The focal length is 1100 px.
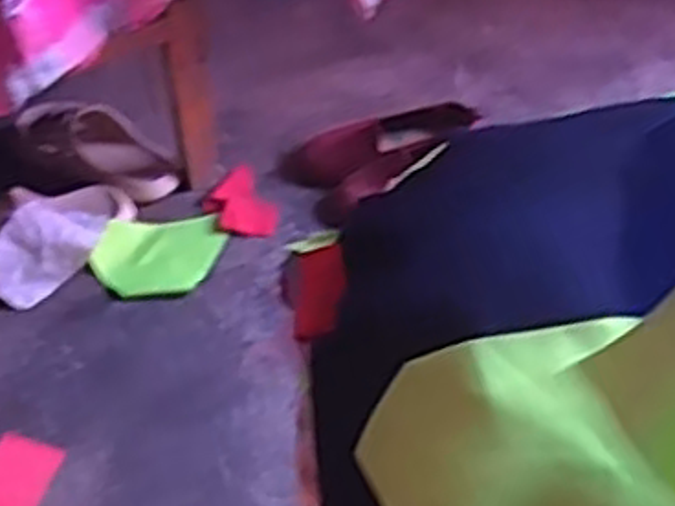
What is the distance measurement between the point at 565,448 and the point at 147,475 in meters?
0.60

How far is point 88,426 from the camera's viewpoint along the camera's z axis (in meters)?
1.03

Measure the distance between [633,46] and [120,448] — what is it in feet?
3.15

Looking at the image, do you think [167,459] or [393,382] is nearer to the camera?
[393,382]

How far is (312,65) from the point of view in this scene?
1.40m

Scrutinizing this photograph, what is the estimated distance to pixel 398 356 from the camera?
0.54 metres

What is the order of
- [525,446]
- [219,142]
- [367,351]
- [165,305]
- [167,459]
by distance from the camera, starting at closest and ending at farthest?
1. [525,446]
2. [367,351]
3. [167,459]
4. [165,305]
5. [219,142]

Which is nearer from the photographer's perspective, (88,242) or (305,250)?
(305,250)

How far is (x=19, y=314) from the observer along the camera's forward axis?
43.94 inches

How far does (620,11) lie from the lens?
1.64m

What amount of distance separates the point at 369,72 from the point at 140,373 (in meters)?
0.55

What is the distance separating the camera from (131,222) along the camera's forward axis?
1209mm

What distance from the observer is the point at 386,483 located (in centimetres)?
51.6

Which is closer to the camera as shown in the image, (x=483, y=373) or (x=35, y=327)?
(x=483, y=373)

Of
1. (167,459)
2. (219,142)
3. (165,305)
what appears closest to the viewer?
(167,459)

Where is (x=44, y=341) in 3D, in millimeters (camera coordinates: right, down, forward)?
(-297, 90, 1096)

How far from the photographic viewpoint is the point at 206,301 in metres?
1.16

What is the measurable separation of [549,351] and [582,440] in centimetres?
5.0

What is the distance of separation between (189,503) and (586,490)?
58.3cm

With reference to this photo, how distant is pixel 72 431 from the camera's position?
1.02m

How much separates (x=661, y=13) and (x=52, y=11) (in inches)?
40.98

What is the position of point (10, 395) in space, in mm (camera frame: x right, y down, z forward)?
(-319, 138, 1050)

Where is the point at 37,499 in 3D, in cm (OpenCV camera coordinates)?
(-27.0, 22.2, 96.8)
